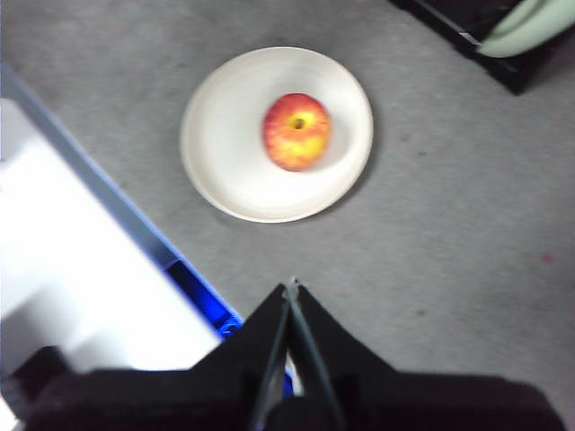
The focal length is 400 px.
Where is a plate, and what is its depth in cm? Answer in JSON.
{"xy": [232, 172], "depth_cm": 44.3}
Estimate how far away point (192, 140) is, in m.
0.445
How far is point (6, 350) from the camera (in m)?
0.417
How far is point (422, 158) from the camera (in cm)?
43.1
